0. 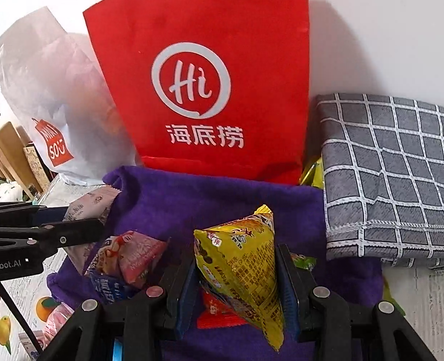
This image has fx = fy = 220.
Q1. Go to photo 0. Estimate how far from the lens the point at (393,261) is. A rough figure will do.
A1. around 17cm

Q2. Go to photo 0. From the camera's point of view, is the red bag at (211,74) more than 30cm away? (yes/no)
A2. no

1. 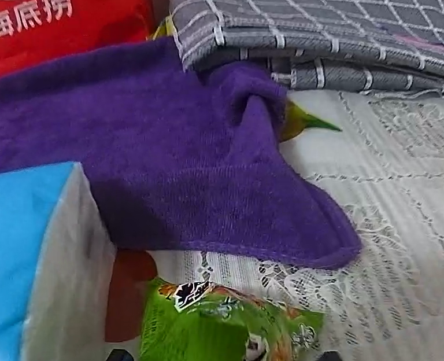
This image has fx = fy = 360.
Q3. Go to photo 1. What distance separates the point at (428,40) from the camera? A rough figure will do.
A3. around 31cm

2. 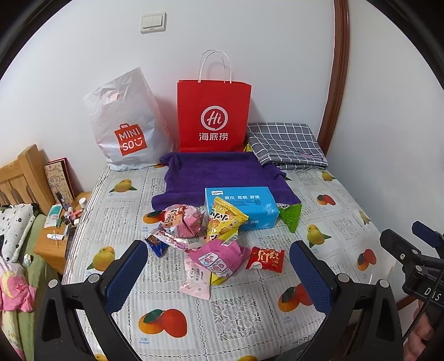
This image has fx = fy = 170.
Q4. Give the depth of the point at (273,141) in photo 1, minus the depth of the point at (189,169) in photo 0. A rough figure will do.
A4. -11cm

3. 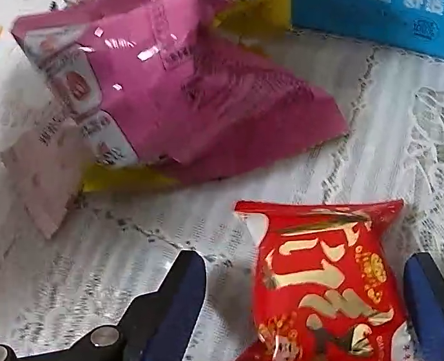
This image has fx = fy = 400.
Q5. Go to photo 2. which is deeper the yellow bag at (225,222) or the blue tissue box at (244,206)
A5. the blue tissue box

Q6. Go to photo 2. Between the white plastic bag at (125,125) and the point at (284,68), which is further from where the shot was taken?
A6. the point at (284,68)

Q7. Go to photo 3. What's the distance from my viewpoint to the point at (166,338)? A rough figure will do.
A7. around 9cm

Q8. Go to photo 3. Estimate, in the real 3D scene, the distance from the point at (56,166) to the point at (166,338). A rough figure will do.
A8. around 10cm

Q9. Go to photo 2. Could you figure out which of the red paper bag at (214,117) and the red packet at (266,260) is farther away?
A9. the red paper bag

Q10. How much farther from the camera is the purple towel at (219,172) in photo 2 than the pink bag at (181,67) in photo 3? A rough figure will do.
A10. 42cm

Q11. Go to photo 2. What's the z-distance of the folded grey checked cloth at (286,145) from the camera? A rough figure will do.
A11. around 62cm

